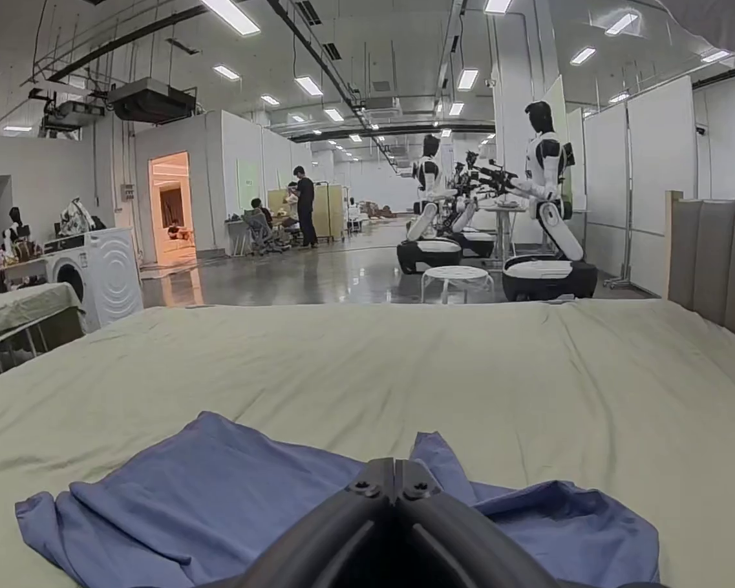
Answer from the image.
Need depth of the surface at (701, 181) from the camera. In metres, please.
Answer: 1.79 meters
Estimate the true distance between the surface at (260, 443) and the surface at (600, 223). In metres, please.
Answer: 4.15 meters
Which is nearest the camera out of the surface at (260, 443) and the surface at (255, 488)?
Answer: the surface at (255, 488)
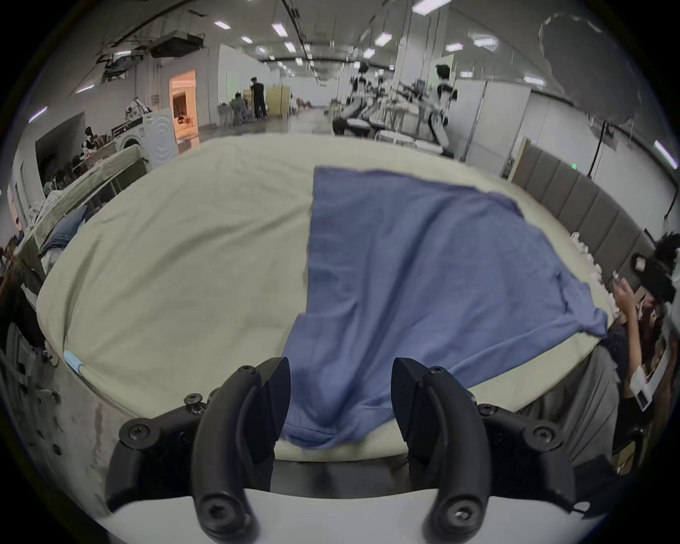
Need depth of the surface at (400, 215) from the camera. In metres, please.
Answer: 0.30 meters
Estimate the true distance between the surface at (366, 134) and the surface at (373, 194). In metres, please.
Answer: 3.77 meters
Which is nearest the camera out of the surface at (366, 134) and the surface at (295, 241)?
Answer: the surface at (295, 241)
